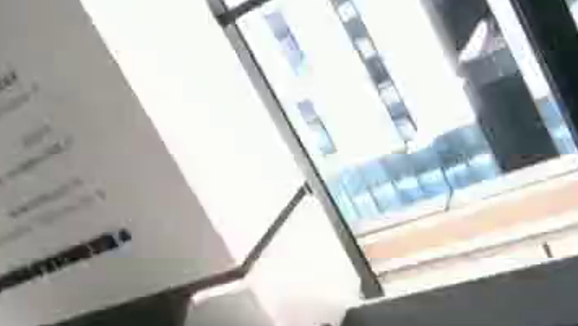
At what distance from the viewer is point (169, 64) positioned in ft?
11.980

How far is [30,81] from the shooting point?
3547 millimetres

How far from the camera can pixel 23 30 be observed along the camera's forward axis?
136.58 inches

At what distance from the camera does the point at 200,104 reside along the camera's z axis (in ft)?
12.287

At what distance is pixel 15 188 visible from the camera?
378.0 cm

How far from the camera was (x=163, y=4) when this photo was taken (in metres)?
3.751

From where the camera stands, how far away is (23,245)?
3.885 m

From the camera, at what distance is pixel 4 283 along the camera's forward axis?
13.210 feet

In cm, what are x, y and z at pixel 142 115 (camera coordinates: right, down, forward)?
(-72.7, -23.5, 342.7)

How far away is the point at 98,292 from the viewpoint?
12.553 ft
